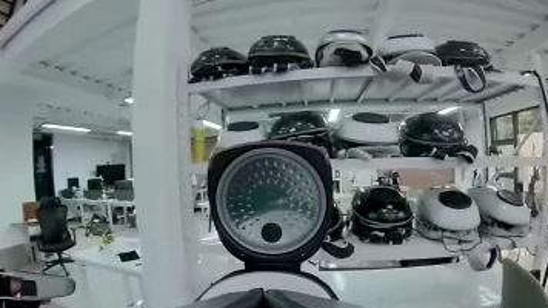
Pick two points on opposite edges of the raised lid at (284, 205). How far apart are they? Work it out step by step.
Actual size: about 26.6 cm
Edges: (210, 205), (333, 205)
Size in pixels = 333 - 210 = 123 px
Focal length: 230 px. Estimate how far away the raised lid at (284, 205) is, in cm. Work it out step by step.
Depth = focal length * actual size / size in pixels = 230 * 26.6 / 123 = 49.7 cm
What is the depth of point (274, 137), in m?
1.148
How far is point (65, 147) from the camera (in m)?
4.636
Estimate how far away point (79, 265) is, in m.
1.649
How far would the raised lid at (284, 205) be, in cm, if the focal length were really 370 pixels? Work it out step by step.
Depth = focal length * actual size / size in pixels = 370 * 26.6 / 123 = 80.0 cm
